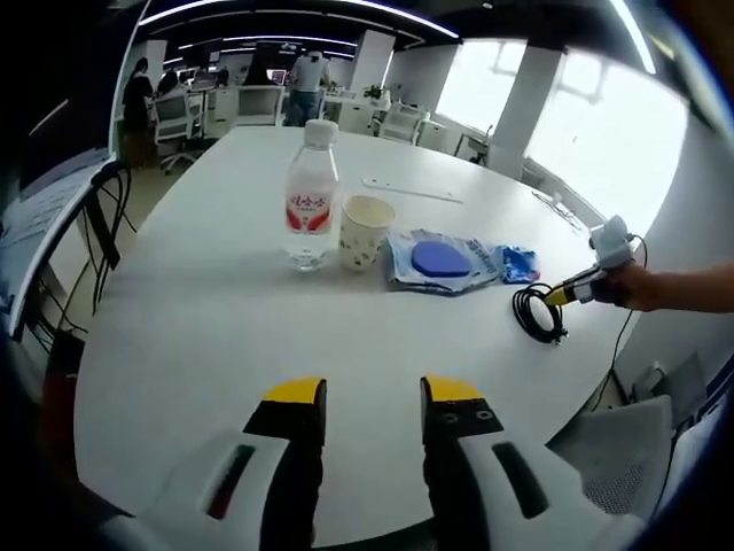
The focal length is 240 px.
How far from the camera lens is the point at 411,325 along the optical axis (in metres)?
0.27

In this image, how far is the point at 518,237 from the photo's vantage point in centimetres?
57.5

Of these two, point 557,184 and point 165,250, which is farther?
point 557,184

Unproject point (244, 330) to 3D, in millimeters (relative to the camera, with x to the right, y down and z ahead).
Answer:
(-128, 56, 212)

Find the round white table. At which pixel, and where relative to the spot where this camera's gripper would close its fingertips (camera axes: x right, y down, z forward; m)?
(207, 310), offset (-0.175, -0.011, 0.088)

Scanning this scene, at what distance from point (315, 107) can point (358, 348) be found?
2833mm

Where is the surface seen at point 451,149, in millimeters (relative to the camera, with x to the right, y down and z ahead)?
(1327, -2115, 3629)

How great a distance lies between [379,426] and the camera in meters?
0.18

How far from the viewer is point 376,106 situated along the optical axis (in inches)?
110.34

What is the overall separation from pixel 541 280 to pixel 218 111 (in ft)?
18.31

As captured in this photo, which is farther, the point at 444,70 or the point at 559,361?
the point at 444,70

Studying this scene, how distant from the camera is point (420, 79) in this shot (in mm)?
4233

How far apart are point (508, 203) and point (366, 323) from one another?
0.82 metres

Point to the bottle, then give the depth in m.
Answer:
[312, 195], 0.222 m

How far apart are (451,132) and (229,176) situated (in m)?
4.28

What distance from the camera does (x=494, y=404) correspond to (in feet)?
0.70

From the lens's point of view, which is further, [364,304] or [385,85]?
[385,85]

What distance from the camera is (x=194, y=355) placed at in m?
0.17

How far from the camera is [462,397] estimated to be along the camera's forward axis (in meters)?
0.09
